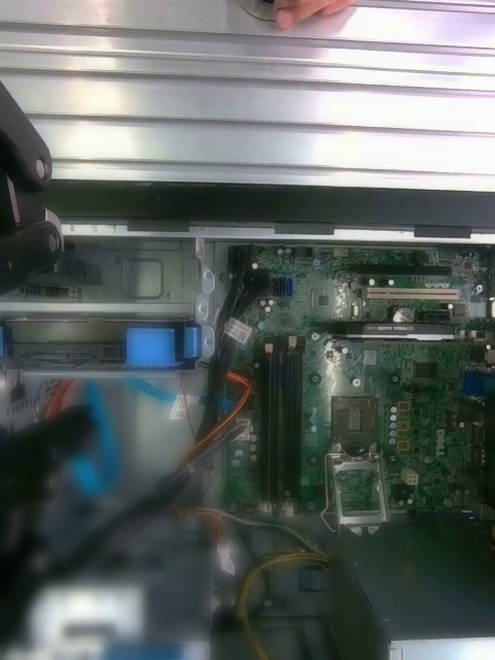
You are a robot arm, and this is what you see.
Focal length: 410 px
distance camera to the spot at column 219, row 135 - 14.9 inches
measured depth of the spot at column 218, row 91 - 14.9 inches
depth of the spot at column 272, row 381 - 14.0 inches
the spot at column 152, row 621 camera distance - 9.4 inches
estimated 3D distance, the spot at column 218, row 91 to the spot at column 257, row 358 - 9.8 inches
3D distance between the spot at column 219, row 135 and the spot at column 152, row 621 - 15.0 inches
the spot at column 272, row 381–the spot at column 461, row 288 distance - 7.8 inches
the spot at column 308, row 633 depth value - 14.6 inches
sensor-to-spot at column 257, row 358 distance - 14.4 inches
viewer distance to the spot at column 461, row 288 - 14.9 inches
